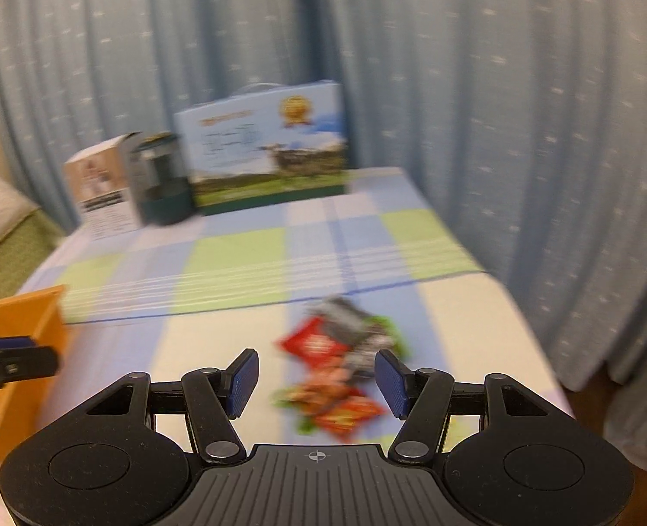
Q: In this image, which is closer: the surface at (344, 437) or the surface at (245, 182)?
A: It's the surface at (344, 437).
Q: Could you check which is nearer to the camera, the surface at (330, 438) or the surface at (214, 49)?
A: The surface at (330, 438) is in front.
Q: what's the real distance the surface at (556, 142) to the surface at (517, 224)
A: That's roughly 0.244 m.
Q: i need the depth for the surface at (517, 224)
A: Depth: 0.707 m.
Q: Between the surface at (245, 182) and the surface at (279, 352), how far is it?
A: 0.354 m or so.
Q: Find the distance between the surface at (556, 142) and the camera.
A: The depth is 0.608 m.
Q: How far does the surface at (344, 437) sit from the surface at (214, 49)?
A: That's roughly 0.884 m.
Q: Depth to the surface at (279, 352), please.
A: The depth is 0.305 m.
